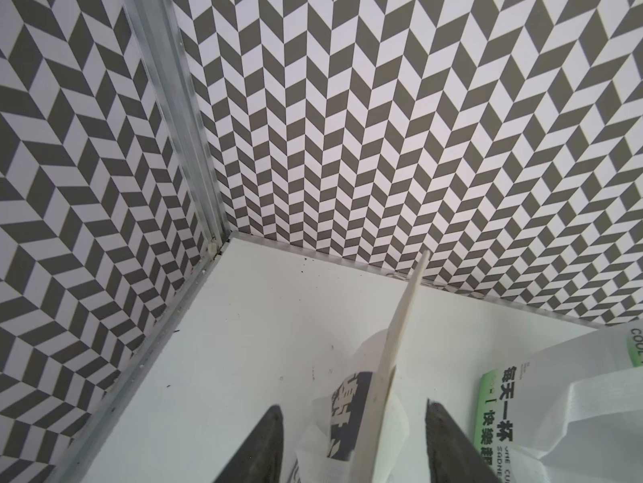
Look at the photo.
- I'd like to know which is nearer the camera: the spot at pixel <29, 250> or the spot at pixel <265, 23>.
- The spot at pixel <29, 250>.
- Depth estimate for the spot at pixel <313, 86>, please. Report lengths in inches. Round it.
- 13 inches.
- Can you tell how far the spot at pixel <562, 194> is from the camera? Report lengths in inches. Round it.
- 13 inches.
- If I'm looking through this camera, how far away is the spot at pixel <620, 228>? Report lengths in inches. Round it.
- 13 inches.
- the depth at the spot at pixel <136, 203>? Report lengths in inches. Round it.
- 14 inches.
- Tell me how far into the scene the spot at pixel <604, 245> sits, measured from the camera. Report lengths in inches. Round it.
- 14 inches.
